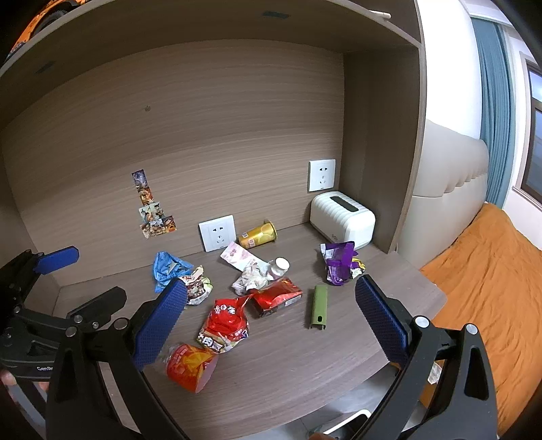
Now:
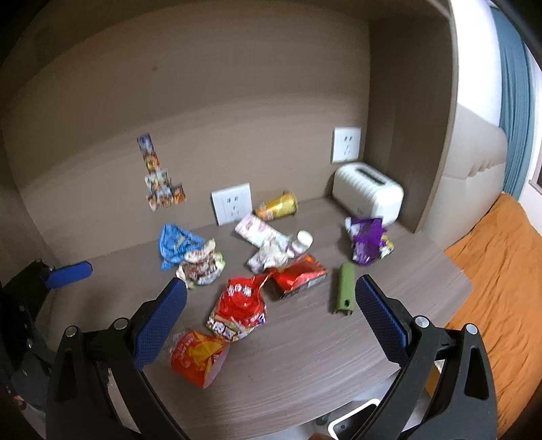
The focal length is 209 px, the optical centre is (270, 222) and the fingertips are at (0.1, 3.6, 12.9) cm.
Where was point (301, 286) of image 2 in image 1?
[279, 305]
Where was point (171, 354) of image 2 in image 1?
[167, 363]
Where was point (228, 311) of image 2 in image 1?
[216, 327]
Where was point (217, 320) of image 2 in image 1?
[206, 335]
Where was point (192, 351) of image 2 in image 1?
[186, 359]
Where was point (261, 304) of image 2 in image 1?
[243, 321]
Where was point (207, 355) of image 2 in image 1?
[199, 363]
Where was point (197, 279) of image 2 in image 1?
[188, 300]
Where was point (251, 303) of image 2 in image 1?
[235, 320]
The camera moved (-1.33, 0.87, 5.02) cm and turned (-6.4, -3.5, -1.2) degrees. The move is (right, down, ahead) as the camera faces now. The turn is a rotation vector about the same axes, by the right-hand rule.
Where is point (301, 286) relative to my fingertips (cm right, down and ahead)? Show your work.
In image 1: (279, 305)
Lens distortion: too large to triangulate
Estimated depth ≈ 30.6 cm
Right of the camera ≈ 4.8 cm
Down from the camera ≈ 9.8 cm
Offset = (right, down, depth) - fingertips = (4.8, 9.8, 30.6) - (0.1, 3.6, 12.9) = (4.7, 6.2, 17.7) cm
If I closed now, would that point be between the fingertips? no
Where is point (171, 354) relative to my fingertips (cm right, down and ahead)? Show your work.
In image 1: (167, 363)
Lens distortion: too large to triangulate
Estimated depth ≈ 20.8 cm
Right of the camera ≈ -12.8 cm
Down from the camera ≈ 17.3 cm
Offset = (right, down, depth) - fingertips = (-12.8, 17.3, 20.8) - (0.1, 3.6, 12.9) = (-12.9, 13.7, 7.9) cm
If I closed now, would that point be between the fingertips? no
